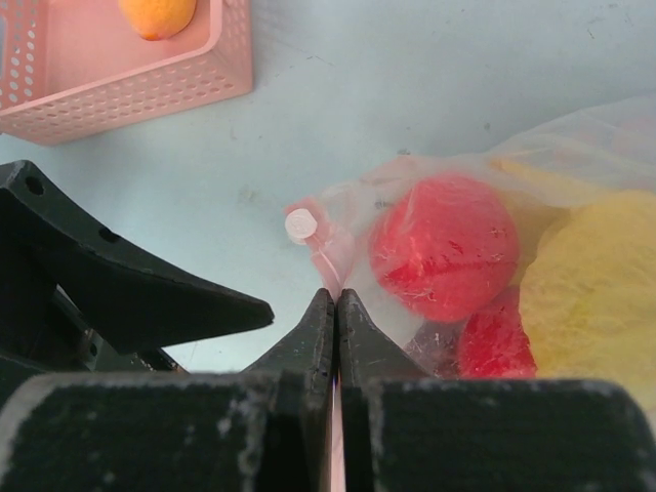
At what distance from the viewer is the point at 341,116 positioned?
15.61 inches

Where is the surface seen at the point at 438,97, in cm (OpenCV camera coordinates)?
(9.4, -12.6, 37.1)

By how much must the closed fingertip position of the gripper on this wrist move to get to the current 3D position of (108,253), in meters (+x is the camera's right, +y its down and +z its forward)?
(-0.091, -0.015, 0.030)

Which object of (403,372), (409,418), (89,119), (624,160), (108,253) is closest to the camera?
(409,418)

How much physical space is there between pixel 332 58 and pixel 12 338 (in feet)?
1.135

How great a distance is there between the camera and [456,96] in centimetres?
36.7

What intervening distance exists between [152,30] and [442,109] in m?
0.298

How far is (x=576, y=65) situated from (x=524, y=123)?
6.1 cm

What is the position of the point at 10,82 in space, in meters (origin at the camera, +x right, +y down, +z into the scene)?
(-0.343, -0.177, 0.481)

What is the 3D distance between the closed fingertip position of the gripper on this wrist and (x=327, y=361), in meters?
0.059

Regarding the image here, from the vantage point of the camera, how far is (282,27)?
433 mm

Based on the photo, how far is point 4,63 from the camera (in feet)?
1.564

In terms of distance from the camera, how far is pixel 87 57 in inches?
19.84

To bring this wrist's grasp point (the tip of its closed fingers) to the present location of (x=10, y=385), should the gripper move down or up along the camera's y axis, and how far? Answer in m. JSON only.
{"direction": "down", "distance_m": 0.022}

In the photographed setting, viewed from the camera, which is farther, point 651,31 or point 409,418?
point 651,31

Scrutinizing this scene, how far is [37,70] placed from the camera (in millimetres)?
511

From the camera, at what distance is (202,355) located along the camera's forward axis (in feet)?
1.321

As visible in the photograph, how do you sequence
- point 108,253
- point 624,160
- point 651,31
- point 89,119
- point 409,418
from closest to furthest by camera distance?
point 409,418, point 108,253, point 624,160, point 651,31, point 89,119

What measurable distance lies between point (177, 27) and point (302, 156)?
0.197 m

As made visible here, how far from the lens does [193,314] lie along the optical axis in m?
0.201

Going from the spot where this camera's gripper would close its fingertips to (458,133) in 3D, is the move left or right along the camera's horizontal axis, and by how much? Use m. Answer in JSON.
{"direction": "right", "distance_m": 0.105}

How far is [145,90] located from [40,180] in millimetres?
263

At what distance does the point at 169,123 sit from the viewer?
1.498ft

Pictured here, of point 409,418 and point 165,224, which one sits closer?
point 409,418

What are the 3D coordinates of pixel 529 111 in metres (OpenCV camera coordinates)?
(0.161, -0.107, 0.346)

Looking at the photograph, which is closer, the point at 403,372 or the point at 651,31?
the point at 403,372

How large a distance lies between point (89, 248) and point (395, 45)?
0.321 metres
